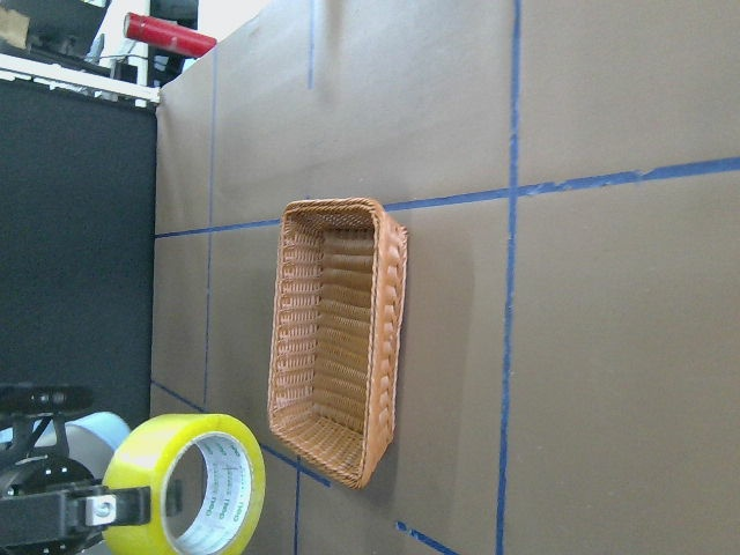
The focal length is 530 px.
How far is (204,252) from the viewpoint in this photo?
3.910ft

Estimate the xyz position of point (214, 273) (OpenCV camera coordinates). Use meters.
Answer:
(-0.337, -0.005, 1.148)

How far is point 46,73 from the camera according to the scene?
4.221 feet

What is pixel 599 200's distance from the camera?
470mm

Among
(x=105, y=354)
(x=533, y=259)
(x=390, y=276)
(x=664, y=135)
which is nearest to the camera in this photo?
(x=664, y=135)

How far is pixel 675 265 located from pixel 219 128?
0.966 meters

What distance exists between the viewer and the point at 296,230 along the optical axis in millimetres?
783

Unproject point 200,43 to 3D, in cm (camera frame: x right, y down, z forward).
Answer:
(-44.3, -60.3, 138.6)

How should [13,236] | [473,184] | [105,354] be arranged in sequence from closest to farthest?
1. [473,184]
2. [13,236]
3. [105,354]

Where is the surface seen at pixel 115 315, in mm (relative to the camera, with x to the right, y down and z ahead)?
(-686, 105, 1431)

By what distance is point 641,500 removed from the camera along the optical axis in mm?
436

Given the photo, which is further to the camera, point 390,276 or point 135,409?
point 135,409

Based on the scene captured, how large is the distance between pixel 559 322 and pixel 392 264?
20.8 cm

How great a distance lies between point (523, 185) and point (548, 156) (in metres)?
0.037

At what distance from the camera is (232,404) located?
41.68 inches

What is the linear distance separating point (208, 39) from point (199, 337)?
78.0cm

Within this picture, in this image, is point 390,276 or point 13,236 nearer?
point 390,276

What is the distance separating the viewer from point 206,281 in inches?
46.53

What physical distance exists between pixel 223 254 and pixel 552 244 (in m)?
0.771

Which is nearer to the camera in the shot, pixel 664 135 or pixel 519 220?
pixel 664 135

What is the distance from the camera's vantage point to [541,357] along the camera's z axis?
512mm

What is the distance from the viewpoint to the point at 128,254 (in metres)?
1.447

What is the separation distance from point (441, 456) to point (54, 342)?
1.151 metres
